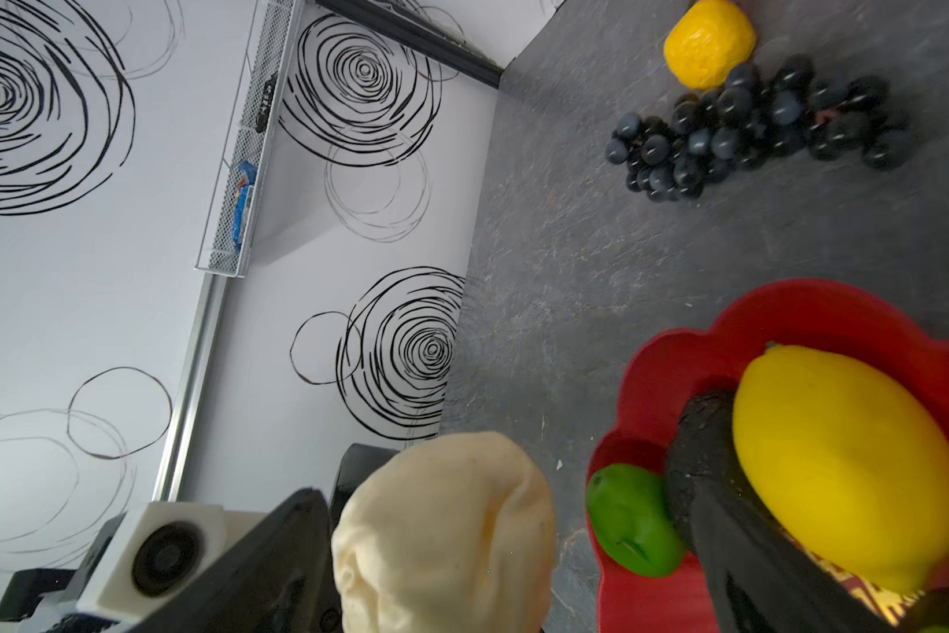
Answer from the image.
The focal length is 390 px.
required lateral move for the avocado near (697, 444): right
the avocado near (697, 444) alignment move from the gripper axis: right: 0.096 metres; down: 0.072 metres
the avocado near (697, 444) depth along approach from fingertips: 0.085 metres
